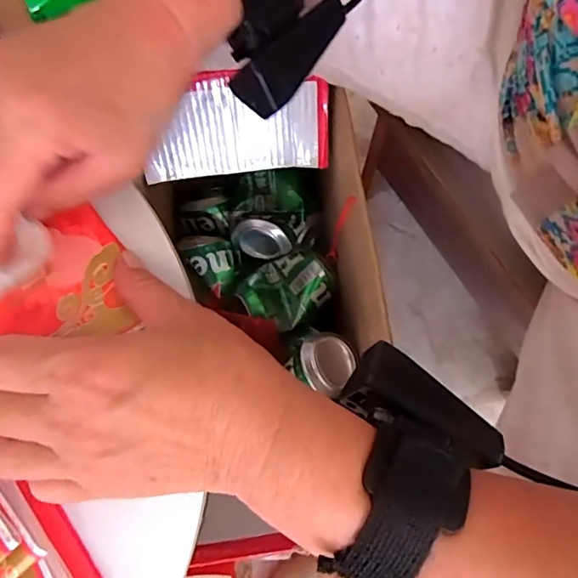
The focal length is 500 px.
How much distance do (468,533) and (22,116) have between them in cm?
21.3

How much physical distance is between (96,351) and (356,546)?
0.374 feet

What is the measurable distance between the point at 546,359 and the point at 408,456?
0.660ft

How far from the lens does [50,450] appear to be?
19.0cm

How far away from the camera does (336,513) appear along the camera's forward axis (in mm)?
169

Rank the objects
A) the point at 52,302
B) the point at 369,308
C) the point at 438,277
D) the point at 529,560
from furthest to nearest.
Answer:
the point at 438,277, the point at 369,308, the point at 52,302, the point at 529,560

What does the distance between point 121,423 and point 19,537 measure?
0.077 meters

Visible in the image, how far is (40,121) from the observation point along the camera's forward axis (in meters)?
0.184

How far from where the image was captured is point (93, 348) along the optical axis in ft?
0.594

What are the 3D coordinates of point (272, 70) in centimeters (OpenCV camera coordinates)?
(-0.9, -11.3, 25.6)

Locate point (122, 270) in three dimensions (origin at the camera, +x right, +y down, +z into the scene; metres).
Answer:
(-0.077, -0.008, 0.231)

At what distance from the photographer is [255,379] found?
0.603ft

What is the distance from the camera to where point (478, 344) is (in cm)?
64.2

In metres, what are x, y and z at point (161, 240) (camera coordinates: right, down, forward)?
(-0.064, -0.024, 0.251)

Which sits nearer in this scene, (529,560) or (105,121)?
(529,560)

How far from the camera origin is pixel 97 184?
0.224 meters

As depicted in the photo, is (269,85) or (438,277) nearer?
(269,85)

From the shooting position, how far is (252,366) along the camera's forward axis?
187 millimetres

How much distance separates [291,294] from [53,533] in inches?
13.26

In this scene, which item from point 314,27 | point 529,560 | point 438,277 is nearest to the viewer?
point 529,560

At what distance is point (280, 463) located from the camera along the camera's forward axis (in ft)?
0.570

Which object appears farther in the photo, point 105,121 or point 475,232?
point 475,232

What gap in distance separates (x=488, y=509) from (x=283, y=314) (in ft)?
1.183
